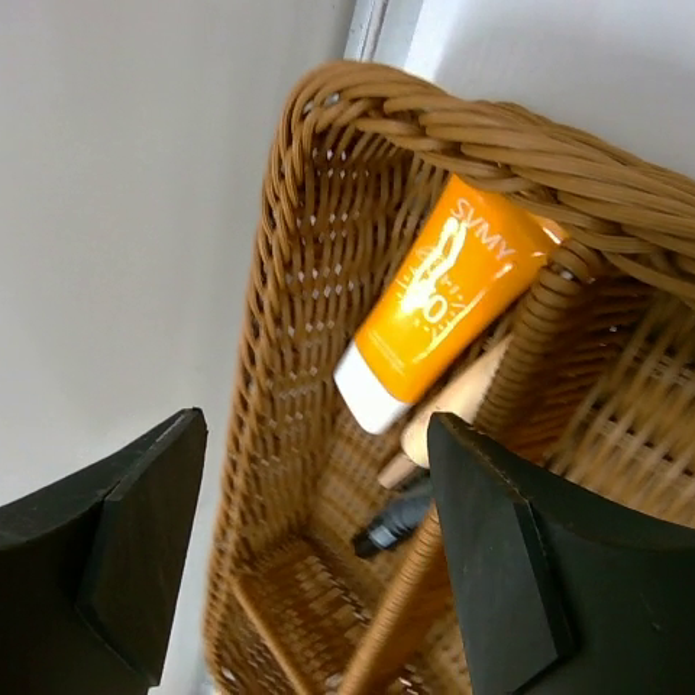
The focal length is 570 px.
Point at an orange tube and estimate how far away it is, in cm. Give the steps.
Pixel: (443, 297)
Endpoints: (390, 284), (476, 337)
Size in the image = √((476 - 390)² + (337 - 284)²) = 101 px
Physical size ≈ 3.5 cm
Distance from the camera = focal length · physical size / size in the image = 570 · 3.5 / 101 = 19.8 cm
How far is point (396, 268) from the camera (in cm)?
22.1
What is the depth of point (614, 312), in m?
0.143
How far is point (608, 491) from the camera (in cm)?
17.7
